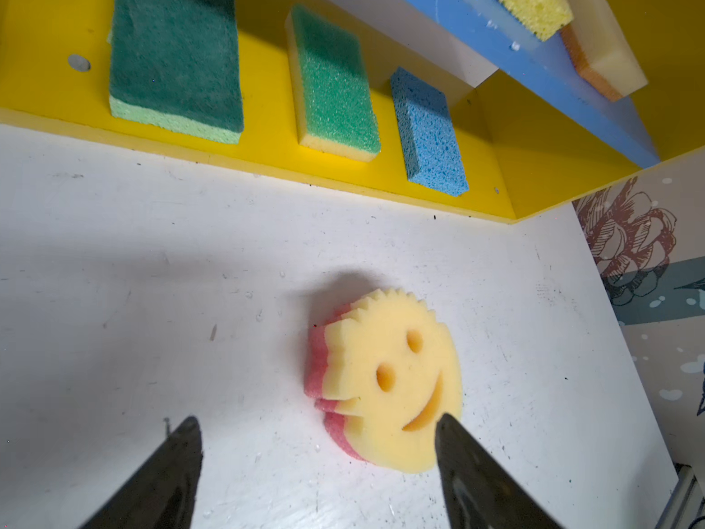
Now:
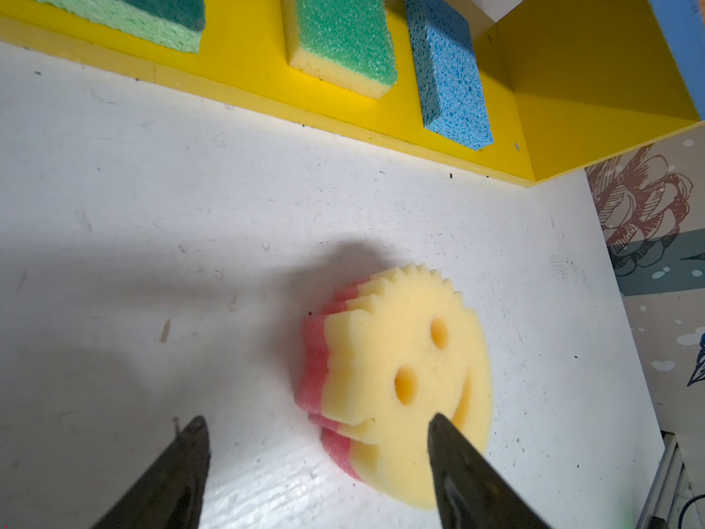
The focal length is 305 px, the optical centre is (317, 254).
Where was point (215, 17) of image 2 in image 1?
[250, 122]
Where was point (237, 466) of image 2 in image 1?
[260, 435]
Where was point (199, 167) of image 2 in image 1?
[236, 219]
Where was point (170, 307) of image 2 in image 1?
[216, 316]
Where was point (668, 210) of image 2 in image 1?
[657, 242]
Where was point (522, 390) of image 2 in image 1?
[507, 403]
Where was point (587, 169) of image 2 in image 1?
[574, 206]
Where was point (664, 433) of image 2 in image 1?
[679, 465]
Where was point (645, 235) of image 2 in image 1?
[638, 266]
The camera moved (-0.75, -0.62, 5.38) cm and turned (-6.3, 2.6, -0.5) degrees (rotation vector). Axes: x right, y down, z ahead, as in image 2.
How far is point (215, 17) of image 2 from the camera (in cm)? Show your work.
Match in image 1: (250, 122)
Lens distortion: small, but non-square pixels can throw off triangulation
Estimated depth ≈ 14.8 cm
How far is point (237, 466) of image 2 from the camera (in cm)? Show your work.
Match in image 1: (260, 435)
Lens distortion: small, but non-square pixels can throw off triangulation
Estimated depth ≈ 12.5 cm
